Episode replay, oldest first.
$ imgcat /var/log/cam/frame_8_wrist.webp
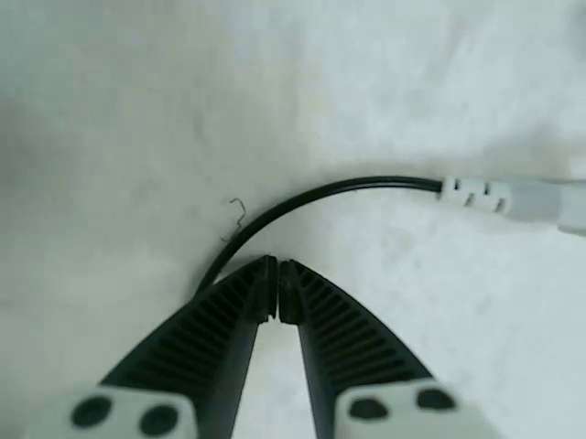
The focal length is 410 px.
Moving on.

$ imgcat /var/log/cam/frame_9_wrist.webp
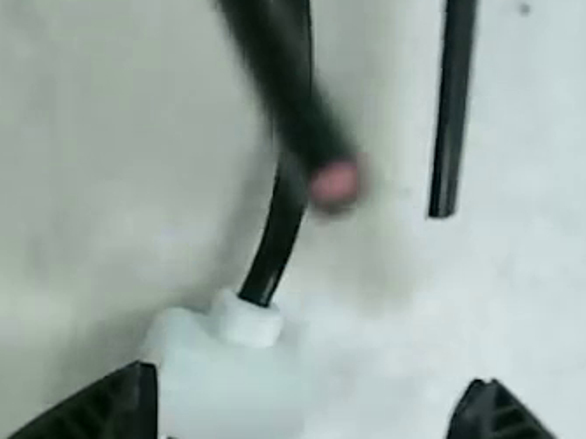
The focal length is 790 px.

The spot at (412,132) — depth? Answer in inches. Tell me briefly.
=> The spot at (412,132) sits about 5.2 inches away.
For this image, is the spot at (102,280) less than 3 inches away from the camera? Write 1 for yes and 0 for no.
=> 0
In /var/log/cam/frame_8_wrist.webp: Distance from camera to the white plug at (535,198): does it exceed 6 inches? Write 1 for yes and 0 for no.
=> 0
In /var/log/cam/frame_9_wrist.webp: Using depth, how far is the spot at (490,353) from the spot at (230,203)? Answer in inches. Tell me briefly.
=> ~2.1 inches
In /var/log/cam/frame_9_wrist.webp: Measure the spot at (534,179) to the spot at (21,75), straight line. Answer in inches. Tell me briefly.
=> My estimate is 3.3 inches.
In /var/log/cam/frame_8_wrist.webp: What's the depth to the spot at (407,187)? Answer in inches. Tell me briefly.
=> Looks like 4.6 inches.
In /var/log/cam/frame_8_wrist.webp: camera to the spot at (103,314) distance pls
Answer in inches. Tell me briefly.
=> 5.1 inches or so.
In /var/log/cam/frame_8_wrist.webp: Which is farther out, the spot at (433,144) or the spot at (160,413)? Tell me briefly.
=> The more distant is the spot at (433,144).
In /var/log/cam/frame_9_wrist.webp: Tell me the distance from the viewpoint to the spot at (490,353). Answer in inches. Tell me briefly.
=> 5.7 inches.
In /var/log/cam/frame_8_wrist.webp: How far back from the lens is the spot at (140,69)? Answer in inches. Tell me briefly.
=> 4.2 inches or so.
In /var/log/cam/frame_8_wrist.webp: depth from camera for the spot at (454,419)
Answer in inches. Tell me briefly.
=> Around 2.8 inches.
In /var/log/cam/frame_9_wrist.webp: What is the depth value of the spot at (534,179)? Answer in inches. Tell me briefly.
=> Approximately 5.3 inches.
